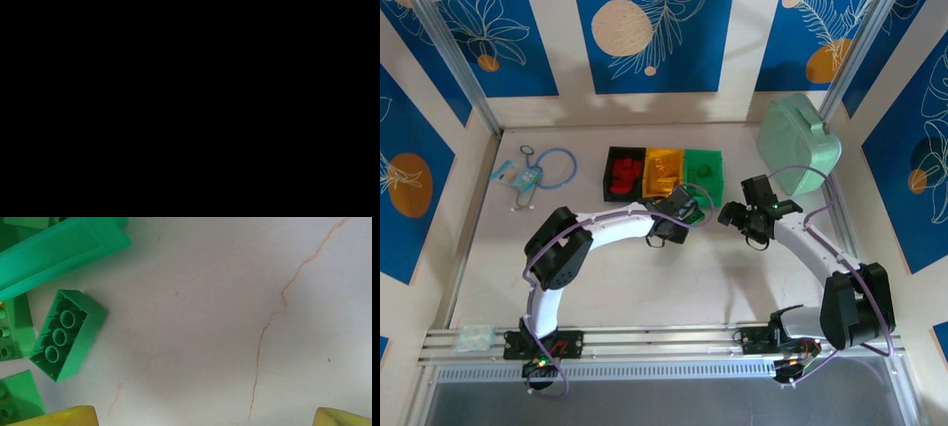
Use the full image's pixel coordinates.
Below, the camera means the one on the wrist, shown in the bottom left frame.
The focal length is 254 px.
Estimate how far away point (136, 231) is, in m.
0.18
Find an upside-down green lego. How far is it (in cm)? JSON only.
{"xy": [67, 336], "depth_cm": 18.2}
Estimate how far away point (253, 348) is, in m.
0.17
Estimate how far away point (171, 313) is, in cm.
17.9
